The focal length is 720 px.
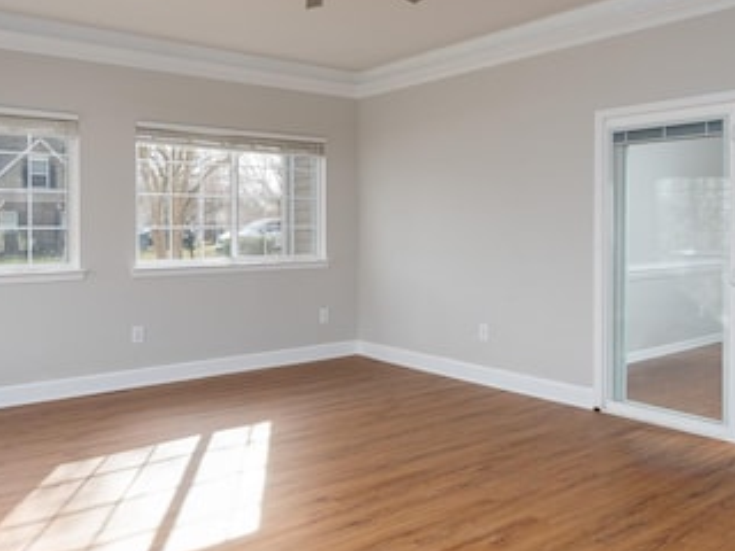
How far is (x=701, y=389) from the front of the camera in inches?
172

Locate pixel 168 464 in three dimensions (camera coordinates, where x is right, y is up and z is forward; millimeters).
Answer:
(-1037, -979, 3919)

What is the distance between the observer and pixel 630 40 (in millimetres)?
4457

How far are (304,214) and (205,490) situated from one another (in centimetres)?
348

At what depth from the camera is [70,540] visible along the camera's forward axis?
10.0 feet

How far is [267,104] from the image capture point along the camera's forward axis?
243 inches

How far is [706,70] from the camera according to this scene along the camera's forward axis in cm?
409

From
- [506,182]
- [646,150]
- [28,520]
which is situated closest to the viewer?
[28,520]

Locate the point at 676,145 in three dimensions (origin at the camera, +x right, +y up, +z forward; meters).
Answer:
(1.94, 0.82, 4.37)

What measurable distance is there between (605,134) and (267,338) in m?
3.31

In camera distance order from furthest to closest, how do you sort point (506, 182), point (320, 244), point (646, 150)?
point (320, 244) → point (506, 182) → point (646, 150)

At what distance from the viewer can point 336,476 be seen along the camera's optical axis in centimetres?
372

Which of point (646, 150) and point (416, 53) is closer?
point (646, 150)

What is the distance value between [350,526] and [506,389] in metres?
2.60

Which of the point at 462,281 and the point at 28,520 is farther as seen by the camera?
the point at 462,281

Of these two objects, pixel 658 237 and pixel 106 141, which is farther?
pixel 106 141

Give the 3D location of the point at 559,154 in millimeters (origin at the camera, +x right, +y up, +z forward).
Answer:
(1365, 864, 4963)

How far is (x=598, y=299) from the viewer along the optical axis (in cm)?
476

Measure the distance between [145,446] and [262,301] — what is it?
87.2 inches

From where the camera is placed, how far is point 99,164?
536cm

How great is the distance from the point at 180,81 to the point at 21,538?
371cm

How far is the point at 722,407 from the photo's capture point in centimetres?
424

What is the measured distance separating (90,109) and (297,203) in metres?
2.01
